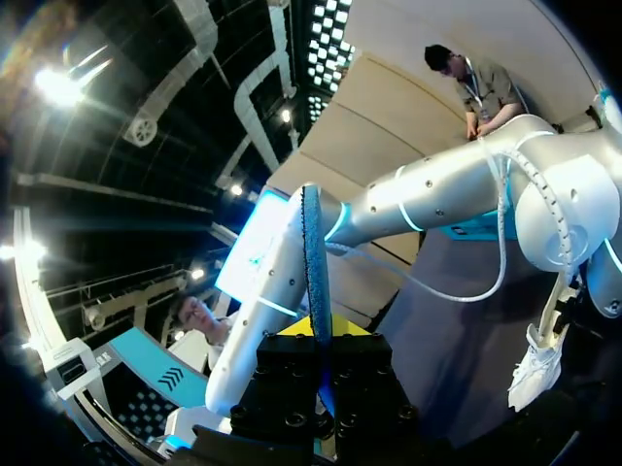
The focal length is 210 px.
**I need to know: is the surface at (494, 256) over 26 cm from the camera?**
yes

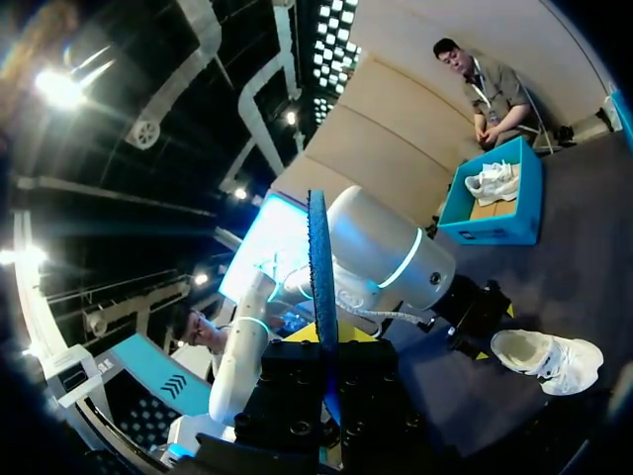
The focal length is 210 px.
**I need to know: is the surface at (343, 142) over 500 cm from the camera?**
no

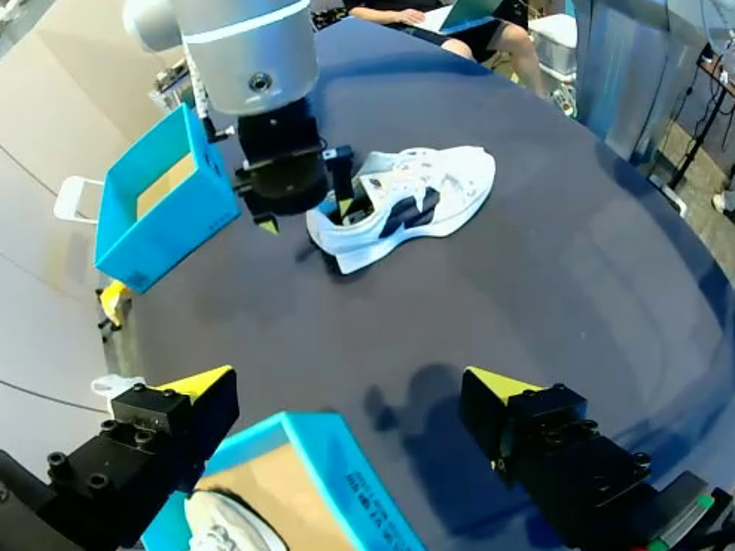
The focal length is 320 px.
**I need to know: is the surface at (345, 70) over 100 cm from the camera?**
no

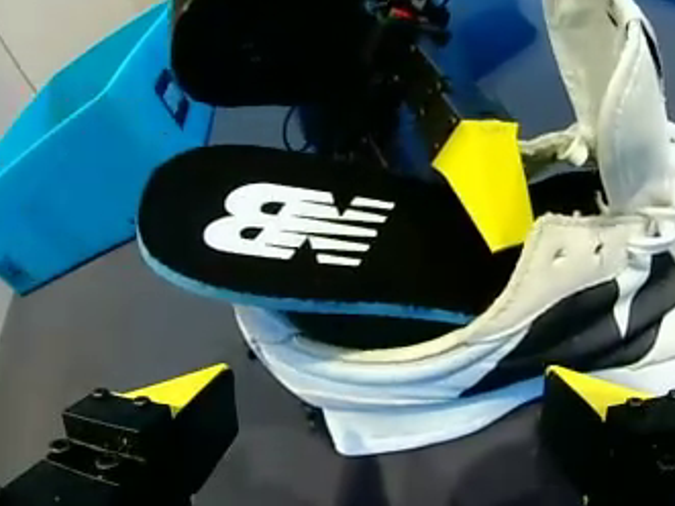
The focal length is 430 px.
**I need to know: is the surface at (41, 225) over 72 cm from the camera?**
no

